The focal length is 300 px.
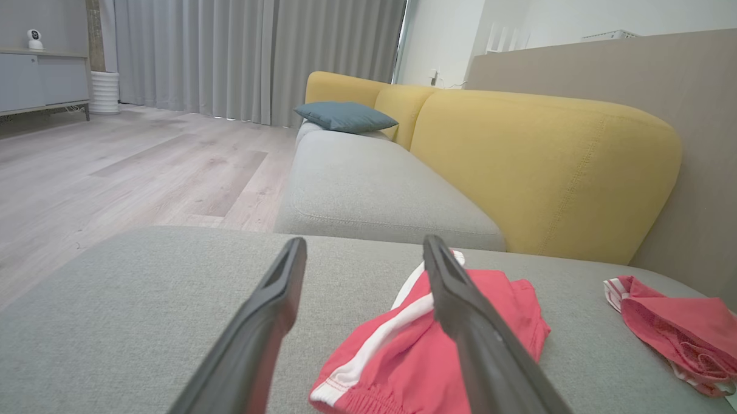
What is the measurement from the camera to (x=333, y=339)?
0.887 feet

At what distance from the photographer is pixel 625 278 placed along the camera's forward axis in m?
0.401

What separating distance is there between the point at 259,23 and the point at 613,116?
139.37 inches

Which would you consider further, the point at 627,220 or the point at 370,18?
the point at 370,18

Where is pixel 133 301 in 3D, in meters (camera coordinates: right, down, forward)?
(-0.232, 0.093, 0.279)

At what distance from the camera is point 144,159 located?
168.7 centimetres

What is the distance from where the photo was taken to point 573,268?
20.95 inches

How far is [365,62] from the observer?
3511mm

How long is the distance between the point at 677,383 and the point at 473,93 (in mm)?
1145

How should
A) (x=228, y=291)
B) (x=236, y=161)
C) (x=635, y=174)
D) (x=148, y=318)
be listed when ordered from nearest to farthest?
(x=148, y=318), (x=228, y=291), (x=635, y=174), (x=236, y=161)

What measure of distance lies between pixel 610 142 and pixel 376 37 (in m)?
3.362

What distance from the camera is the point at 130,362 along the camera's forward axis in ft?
0.715

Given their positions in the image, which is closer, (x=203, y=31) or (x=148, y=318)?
(x=148, y=318)

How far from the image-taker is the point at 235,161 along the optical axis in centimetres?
196.0

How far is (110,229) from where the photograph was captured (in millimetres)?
992

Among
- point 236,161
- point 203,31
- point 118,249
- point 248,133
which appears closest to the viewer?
point 118,249

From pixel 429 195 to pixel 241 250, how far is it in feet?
1.770

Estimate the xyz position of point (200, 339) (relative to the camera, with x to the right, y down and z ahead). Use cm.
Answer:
(-14.6, 11.5, 24.7)

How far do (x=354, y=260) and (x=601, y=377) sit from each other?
30.0 cm

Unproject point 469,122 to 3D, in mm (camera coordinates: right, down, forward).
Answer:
(365, -307, 1092)

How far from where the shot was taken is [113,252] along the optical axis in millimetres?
355

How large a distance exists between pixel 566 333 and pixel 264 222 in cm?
113.2

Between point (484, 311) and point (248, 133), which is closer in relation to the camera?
point (484, 311)
